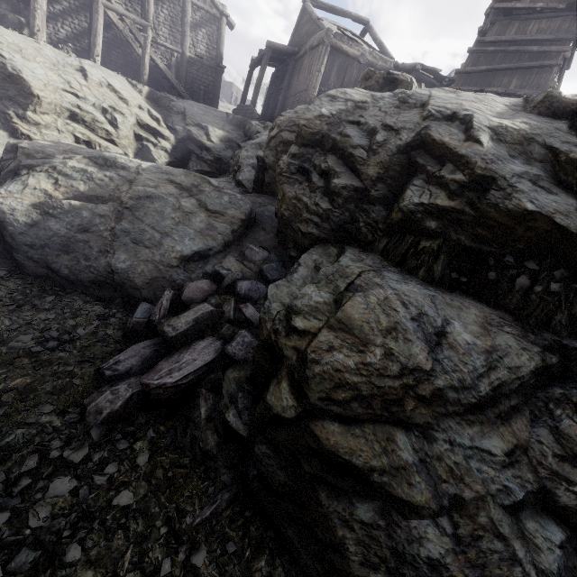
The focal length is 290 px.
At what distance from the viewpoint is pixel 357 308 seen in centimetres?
353

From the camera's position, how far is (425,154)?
16.6 ft

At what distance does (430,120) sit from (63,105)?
14.1 metres

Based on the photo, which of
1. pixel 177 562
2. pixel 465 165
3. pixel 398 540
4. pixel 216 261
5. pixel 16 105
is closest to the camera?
pixel 398 540

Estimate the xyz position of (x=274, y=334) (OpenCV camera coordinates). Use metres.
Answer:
(-0.18, 0.61, 3.81)

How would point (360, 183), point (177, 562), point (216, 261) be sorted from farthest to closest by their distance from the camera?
point (216, 261) > point (360, 183) > point (177, 562)

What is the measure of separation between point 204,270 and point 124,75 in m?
18.9

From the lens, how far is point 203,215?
750 centimetres

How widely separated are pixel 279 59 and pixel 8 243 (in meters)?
23.2

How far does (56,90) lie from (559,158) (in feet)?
53.5

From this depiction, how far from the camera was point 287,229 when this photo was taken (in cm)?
689

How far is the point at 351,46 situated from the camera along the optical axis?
56.9 feet

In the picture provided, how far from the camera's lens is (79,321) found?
230 inches

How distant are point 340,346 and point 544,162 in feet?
13.7

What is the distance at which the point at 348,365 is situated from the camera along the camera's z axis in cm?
319

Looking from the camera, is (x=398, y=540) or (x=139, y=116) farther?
(x=139, y=116)

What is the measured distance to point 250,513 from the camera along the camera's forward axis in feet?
12.1

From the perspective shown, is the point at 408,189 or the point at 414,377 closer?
the point at 414,377

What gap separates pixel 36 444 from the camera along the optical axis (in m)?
3.73

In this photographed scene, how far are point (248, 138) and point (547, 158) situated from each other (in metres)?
15.5

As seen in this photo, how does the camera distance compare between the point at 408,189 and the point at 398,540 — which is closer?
the point at 398,540

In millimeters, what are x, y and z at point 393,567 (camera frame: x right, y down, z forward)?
(1014, 2694, 2785)

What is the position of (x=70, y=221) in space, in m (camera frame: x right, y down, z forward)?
(-5.06, -1.56, 6.71)
